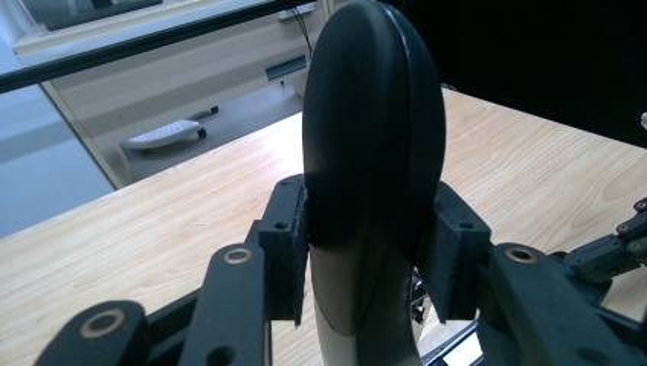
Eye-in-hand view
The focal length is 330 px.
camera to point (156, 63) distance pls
Around 4.4 feet
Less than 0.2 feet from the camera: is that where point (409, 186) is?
Nope
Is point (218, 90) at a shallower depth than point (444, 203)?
Nope
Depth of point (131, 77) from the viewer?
Around 4.3 feet
